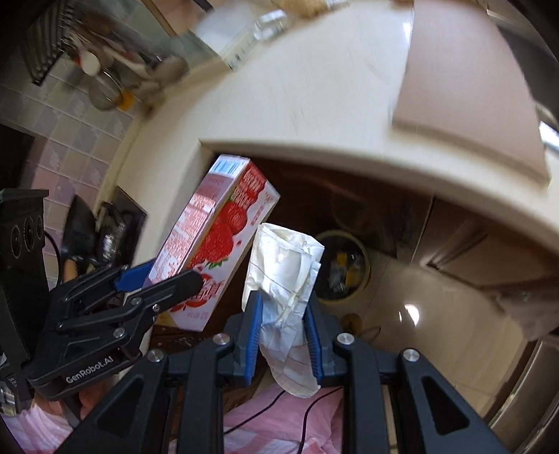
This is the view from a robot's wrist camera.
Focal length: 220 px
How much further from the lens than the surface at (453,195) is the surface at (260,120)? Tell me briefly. by 11.4 cm
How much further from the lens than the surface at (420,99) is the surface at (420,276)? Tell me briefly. by 55.1 cm
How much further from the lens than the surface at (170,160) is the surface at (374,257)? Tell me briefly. by 44.8 cm
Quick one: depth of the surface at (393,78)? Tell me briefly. Looks like 17.2 cm.
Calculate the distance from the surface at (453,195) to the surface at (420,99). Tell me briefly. The distance is about 9.2 cm.
